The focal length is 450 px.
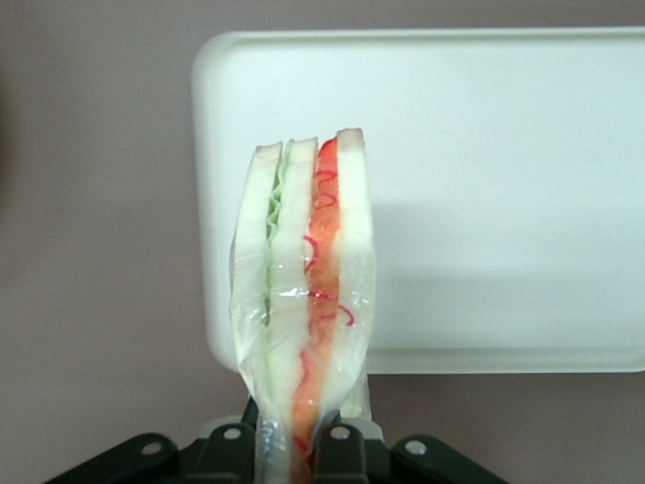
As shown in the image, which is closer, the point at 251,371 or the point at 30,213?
the point at 251,371

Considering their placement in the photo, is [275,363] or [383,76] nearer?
[275,363]

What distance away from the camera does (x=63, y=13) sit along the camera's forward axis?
0.349m

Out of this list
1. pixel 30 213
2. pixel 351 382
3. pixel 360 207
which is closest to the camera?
pixel 351 382

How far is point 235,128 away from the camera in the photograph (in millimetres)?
354

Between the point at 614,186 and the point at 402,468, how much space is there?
13.20 inches

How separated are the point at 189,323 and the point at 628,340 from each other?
0.367m

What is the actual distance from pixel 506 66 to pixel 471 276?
16.3 centimetres

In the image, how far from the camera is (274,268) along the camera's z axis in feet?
0.453

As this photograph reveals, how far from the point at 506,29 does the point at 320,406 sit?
32.2cm

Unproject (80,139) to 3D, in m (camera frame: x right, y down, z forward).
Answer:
(-0.191, -0.081, 0.363)

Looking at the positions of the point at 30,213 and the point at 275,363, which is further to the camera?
the point at 30,213

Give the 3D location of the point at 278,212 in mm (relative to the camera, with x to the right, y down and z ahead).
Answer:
(-15, -10, 154)

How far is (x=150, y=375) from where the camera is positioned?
1.287ft

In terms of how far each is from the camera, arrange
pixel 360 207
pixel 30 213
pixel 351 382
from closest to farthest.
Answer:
pixel 351 382 → pixel 360 207 → pixel 30 213

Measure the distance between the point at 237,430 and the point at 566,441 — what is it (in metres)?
0.376

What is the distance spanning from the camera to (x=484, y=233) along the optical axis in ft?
1.173

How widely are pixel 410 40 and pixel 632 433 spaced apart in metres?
0.377

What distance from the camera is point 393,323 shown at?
1.224ft

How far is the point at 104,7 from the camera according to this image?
0.347 metres

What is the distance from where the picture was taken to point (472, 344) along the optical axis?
37.3cm

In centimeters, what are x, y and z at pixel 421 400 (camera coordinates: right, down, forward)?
(8.5, 13.6, 38.4)

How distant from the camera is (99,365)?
15.46 inches
